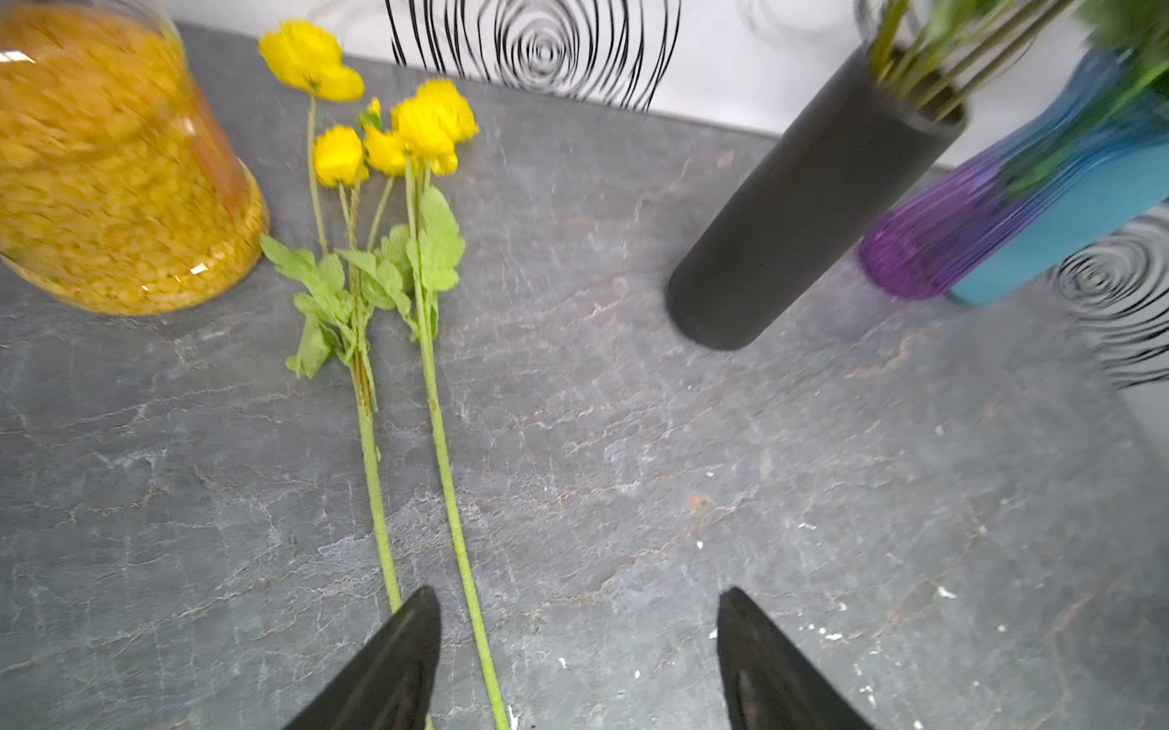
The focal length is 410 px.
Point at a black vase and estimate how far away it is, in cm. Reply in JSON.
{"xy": [858, 148], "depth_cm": 21.9}
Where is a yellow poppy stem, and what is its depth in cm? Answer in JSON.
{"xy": [314, 191], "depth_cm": 31.8}
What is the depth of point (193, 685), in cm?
21.3
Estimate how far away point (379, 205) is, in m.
0.345
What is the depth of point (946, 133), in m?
0.207
